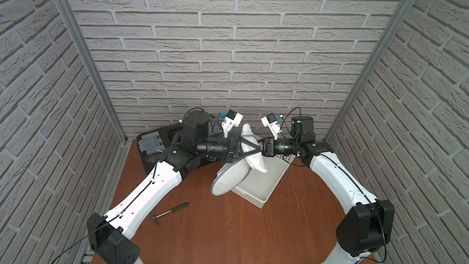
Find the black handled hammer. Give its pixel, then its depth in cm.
(153, 215), 92.7 cm
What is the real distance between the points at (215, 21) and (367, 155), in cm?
84.8
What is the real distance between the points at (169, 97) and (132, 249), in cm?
79.2
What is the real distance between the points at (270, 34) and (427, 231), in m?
0.865
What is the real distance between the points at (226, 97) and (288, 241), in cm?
71.3
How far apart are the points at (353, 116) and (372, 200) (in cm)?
72.1
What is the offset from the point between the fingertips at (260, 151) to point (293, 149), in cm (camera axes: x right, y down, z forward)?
11.5, -0.8, 5.9
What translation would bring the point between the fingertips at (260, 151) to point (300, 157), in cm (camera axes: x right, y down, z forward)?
12.5, 1.7, 2.9
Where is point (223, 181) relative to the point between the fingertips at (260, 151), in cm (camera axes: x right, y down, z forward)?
-10.5, 9.1, 4.2
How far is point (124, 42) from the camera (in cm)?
85.6
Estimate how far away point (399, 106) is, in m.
0.782
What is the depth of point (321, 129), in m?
1.211
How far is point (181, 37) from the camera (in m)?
0.845
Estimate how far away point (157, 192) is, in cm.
47.9
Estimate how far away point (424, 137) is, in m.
0.682
